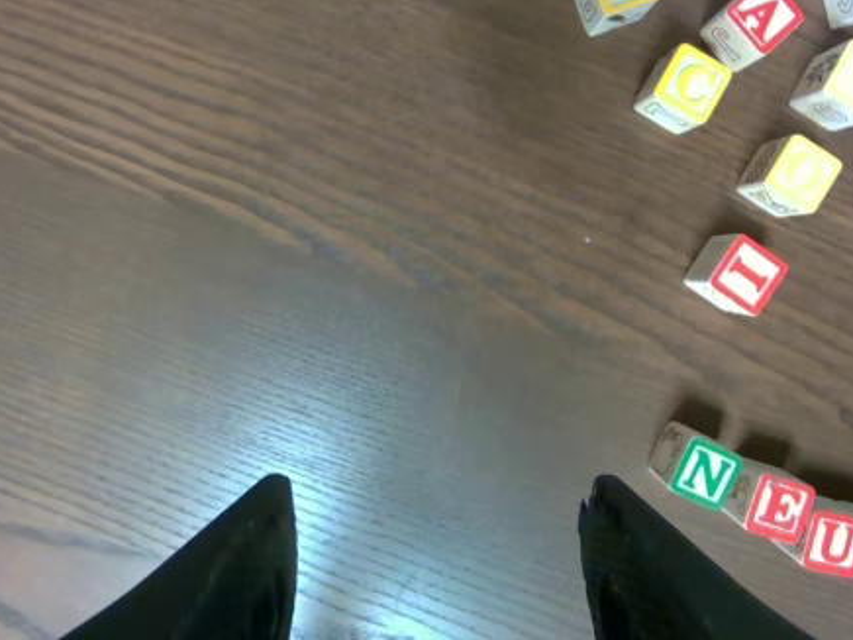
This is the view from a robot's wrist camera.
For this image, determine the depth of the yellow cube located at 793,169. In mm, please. 309 millimeters.
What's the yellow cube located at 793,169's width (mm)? 38 millimeters.
